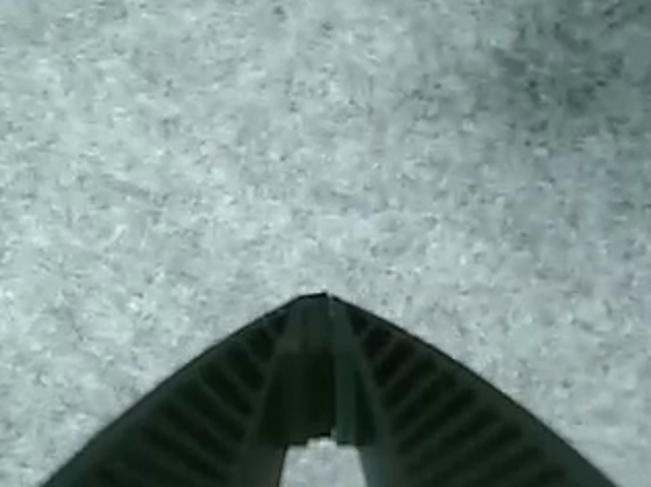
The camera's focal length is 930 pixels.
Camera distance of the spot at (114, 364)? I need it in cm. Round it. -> 20
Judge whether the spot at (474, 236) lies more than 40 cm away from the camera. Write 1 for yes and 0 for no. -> 0
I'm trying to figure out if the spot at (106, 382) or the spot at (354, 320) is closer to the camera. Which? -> spot at (354, 320)
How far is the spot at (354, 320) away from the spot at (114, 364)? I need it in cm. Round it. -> 9
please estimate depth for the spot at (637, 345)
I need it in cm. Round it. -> 18
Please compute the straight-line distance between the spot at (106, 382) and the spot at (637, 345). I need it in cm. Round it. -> 11
